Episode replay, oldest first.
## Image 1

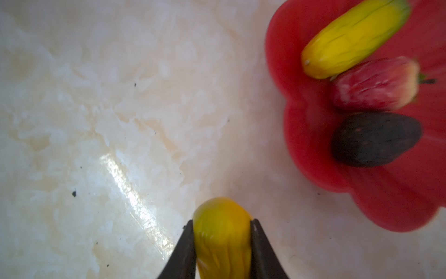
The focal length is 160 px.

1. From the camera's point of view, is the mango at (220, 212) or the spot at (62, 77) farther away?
The spot at (62, 77)
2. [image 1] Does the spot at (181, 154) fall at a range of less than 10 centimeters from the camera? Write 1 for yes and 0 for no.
0
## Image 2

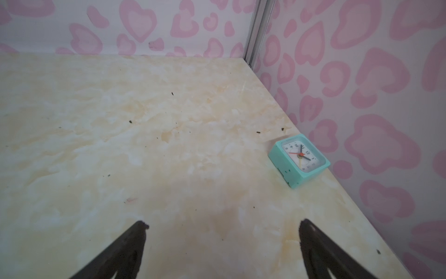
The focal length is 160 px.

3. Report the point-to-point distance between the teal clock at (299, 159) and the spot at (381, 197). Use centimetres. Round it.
16 centimeters
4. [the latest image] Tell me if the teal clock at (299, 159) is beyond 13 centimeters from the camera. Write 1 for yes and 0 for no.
1
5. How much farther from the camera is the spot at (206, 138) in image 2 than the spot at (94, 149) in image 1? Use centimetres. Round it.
10 centimeters
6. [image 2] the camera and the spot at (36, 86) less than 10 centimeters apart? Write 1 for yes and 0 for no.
0
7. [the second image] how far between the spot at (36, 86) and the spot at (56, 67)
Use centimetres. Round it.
6 centimeters
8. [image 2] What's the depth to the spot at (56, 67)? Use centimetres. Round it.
29 centimeters
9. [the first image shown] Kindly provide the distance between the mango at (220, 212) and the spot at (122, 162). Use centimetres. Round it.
12 centimeters
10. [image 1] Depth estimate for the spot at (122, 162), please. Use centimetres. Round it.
16 centimeters
